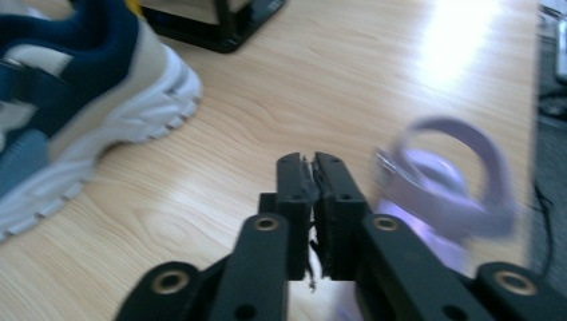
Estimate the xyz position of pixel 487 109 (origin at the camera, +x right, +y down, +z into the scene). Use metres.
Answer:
(0.179, -0.045, 0.250)

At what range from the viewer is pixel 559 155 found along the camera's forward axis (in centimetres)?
94.0

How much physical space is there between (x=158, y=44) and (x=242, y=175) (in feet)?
0.391

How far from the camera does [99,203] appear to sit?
0.678 ft

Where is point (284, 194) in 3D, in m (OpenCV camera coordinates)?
(0.001, 0.010, 0.083)

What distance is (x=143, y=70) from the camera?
0.209 meters

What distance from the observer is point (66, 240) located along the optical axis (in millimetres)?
191

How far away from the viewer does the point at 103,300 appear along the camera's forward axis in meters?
0.169

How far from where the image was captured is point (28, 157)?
0.180m

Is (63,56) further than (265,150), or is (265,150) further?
(265,150)

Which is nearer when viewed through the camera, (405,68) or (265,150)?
(265,150)

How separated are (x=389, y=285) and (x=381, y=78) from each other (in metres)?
0.257

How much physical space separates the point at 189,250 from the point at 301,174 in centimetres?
12.3

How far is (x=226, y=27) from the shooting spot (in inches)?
11.47

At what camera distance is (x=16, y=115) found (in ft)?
0.553

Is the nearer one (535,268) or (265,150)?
(265,150)

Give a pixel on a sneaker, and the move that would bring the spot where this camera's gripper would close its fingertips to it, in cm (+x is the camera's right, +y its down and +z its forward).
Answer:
[74,114], offset (-14.3, -3.8, 7.4)

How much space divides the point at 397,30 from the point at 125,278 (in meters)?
0.352
